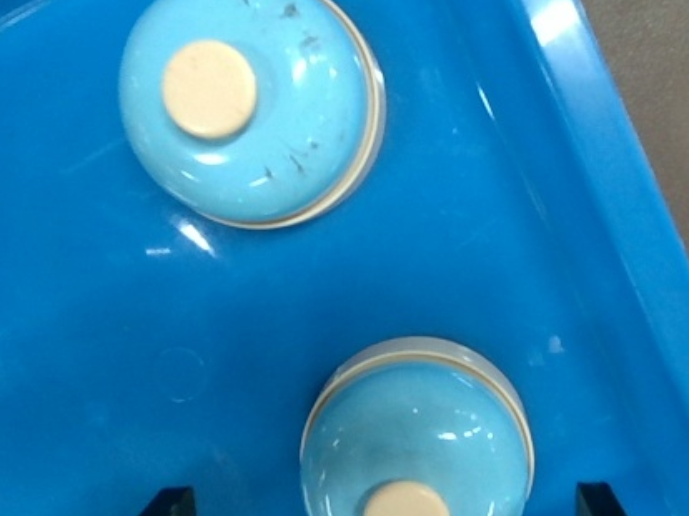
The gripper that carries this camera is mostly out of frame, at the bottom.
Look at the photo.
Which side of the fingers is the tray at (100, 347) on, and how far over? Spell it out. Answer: left by eighty-five millimetres
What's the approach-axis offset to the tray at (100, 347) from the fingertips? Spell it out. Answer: twenty-nine millimetres
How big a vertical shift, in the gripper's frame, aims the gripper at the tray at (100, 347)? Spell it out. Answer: up by thirty-two millimetres
